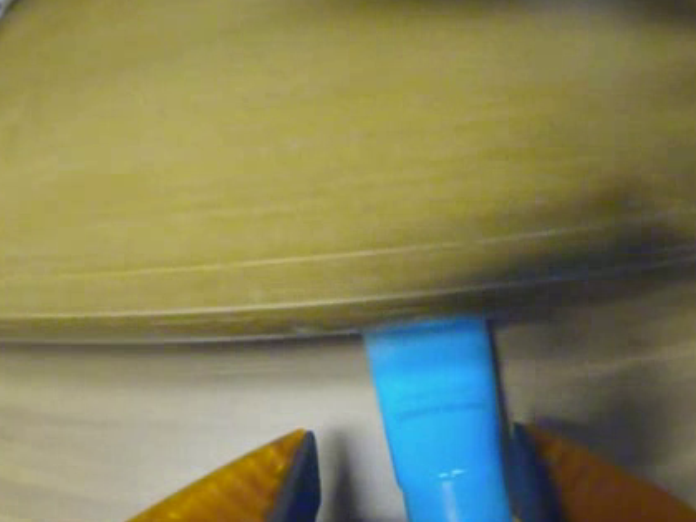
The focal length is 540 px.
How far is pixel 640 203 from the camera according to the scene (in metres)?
0.066

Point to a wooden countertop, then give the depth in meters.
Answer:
[370, 113], 0.079 meters

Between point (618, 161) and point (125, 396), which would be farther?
point (125, 396)

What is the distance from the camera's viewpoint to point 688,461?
0.142m

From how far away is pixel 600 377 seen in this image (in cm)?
15.8

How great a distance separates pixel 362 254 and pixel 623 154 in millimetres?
41

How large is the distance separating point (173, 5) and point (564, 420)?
16.9cm

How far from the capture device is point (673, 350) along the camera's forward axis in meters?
0.157

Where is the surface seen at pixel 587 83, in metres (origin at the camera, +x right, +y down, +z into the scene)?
(0.037, -0.032, 0.076)

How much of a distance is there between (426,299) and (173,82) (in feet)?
0.208

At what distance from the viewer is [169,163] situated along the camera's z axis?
0.081 meters

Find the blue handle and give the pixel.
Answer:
(438, 430)

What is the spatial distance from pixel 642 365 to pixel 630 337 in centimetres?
1.2

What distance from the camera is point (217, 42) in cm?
9.3

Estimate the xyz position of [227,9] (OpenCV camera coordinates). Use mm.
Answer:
(-26, -58, 98)

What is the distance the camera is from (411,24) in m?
0.087

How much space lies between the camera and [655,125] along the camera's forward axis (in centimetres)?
7.1
